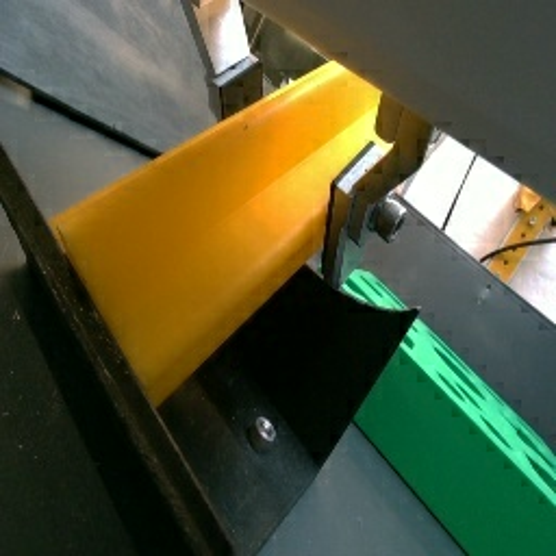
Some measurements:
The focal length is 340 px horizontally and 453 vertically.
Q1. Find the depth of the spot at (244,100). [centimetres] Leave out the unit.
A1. 13.8

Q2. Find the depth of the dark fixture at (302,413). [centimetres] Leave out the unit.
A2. 15.4

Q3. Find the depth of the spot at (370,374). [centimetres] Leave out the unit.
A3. 14.2

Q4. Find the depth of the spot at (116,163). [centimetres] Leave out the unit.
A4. 28.1

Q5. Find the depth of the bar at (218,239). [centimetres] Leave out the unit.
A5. 10.5

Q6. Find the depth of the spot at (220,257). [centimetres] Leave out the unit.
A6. 10.3

